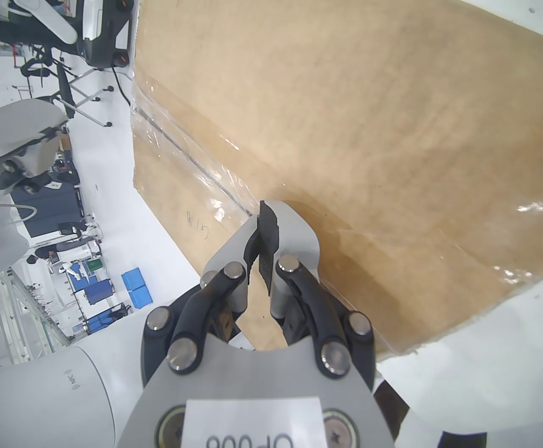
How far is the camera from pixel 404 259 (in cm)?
8.2

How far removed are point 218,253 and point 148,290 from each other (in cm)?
360.8

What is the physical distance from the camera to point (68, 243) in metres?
3.85

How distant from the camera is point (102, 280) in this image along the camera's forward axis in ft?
13.94

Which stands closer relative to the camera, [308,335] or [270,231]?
[308,335]

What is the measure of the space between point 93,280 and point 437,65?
5.64 metres

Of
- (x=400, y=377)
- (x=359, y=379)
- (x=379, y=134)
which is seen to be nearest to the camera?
(x=359, y=379)

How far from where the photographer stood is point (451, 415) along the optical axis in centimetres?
22.8

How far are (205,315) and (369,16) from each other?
11.8cm

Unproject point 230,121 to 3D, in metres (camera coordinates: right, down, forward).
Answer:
(-0.021, -0.060, 0.128)

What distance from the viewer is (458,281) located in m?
0.07

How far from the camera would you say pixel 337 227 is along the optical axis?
9.9cm

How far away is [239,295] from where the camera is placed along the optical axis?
0.08 m

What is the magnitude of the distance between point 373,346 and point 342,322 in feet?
0.04

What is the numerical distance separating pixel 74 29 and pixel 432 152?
250.1 centimetres

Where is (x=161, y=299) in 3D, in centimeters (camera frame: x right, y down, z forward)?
(-143.0, 115.8, 281.0)

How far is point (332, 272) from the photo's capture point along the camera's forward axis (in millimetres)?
108

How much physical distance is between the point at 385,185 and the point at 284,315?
2.73 inches

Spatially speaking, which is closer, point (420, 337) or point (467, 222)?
point (467, 222)

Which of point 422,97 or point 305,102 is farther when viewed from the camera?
point 305,102

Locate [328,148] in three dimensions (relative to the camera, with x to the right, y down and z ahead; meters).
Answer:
(0.029, -0.031, 0.091)

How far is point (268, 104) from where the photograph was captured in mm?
106

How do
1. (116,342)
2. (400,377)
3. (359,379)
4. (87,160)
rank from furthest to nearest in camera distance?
(87,160) → (116,342) → (400,377) → (359,379)
